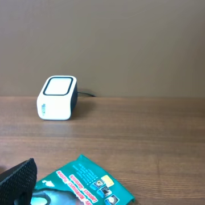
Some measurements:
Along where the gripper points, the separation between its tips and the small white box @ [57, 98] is 37.0 cm.
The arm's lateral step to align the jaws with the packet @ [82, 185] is 6.7 cm to the left.
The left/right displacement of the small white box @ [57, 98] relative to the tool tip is 18.2 cm to the left.
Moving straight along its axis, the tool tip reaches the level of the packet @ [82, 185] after 12.8 cm.
